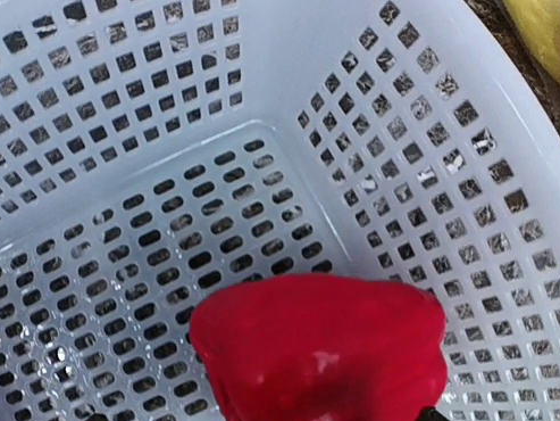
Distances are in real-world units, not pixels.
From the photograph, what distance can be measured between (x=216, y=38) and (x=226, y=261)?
0.09 m

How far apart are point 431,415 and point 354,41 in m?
0.12

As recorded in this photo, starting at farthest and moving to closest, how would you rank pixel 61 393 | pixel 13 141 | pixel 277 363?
pixel 61 393, pixel 13 141, pixel 277 363

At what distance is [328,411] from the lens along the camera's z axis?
0.10m

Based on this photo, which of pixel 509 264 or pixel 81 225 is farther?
pixel 81 225

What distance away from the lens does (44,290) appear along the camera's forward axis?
0.498ft

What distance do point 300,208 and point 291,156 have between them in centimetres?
2.6

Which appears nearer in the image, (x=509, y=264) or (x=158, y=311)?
(x=509, y=264)

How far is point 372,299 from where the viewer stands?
0.385ft

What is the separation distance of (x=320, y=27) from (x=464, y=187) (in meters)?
0.08

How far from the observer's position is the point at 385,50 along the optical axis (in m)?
0.12

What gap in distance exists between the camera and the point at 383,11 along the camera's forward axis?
115 millimetres

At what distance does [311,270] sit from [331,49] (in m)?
0.10

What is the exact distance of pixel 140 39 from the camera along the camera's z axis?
12.0cm

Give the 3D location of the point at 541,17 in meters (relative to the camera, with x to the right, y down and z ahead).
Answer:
(0.192, -0.141, 0.218)

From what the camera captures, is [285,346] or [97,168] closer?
[285,346]

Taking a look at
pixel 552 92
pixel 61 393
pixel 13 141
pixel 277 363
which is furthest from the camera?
pixel 552 92

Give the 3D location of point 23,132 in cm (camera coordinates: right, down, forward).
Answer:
(-9.4, -3.0, 12.0)

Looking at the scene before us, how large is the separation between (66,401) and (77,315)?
1.58 inches

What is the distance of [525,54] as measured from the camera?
0.828 ft

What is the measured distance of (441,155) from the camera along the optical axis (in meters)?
0.12

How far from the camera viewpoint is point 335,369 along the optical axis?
0.336 feet

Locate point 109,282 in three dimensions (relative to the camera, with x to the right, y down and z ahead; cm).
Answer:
(-7.5, 3.1, 15.8)
